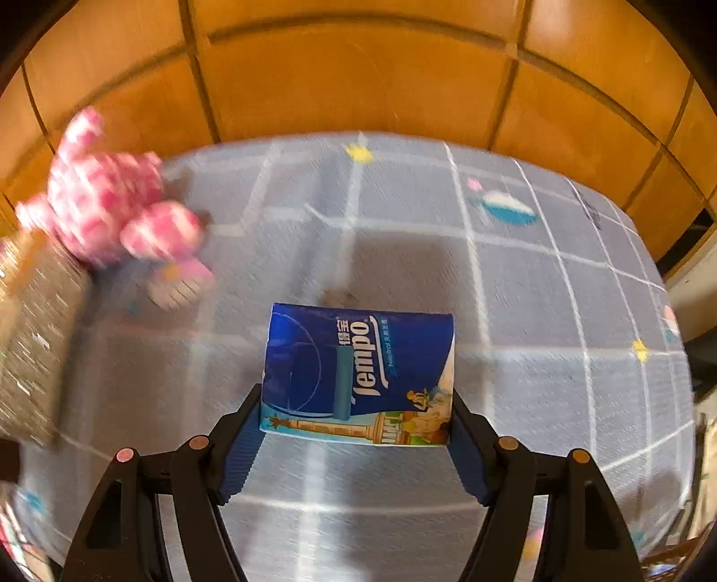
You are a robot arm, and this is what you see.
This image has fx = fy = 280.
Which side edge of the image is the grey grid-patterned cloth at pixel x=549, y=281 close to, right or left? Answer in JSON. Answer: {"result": "right"}
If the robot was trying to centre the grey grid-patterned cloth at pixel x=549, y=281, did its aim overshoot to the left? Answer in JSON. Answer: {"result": "yes"}
